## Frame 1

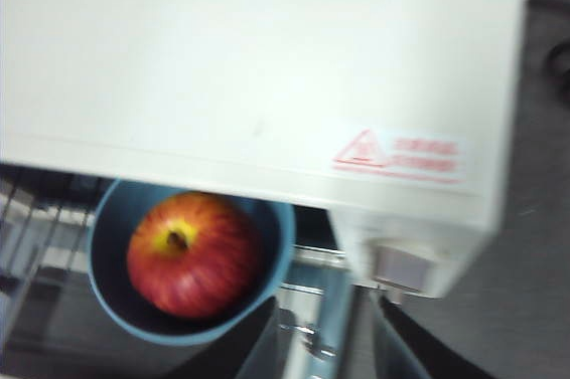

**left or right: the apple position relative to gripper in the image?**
Left.

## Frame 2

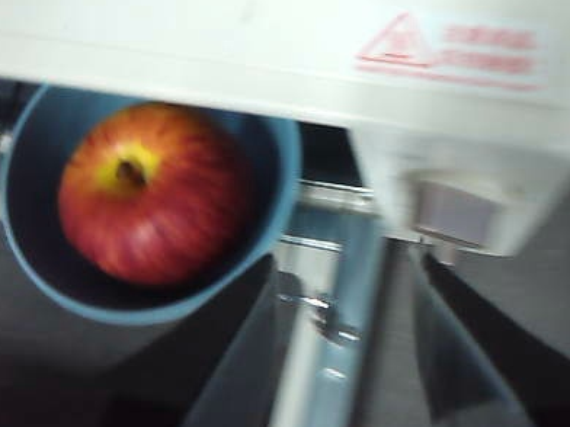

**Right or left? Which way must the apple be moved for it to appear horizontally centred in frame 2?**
Right.

